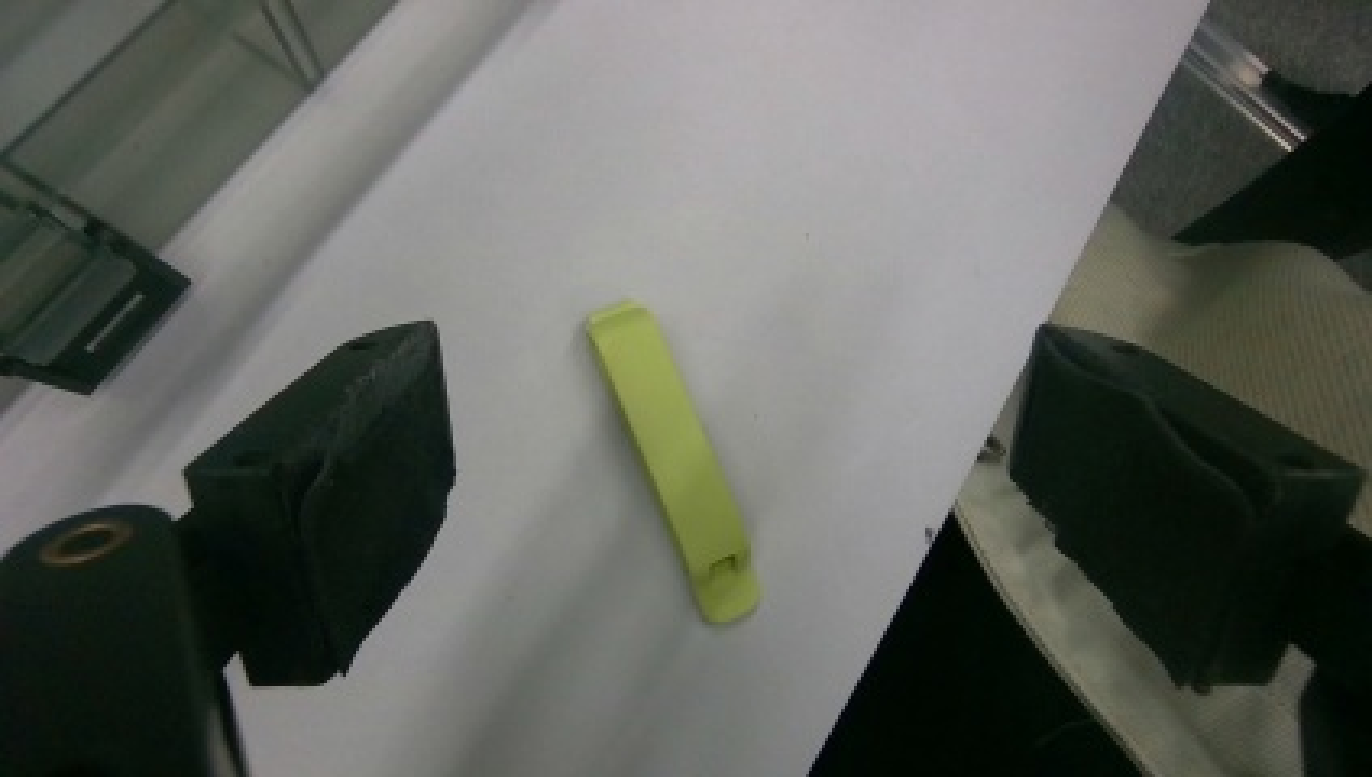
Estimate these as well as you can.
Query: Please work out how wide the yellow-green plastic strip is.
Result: Roughly 1.4 centimeters
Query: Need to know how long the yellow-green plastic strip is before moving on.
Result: Roughly 6.9 centimeters
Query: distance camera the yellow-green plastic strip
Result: Roughly 13.8 centimeters
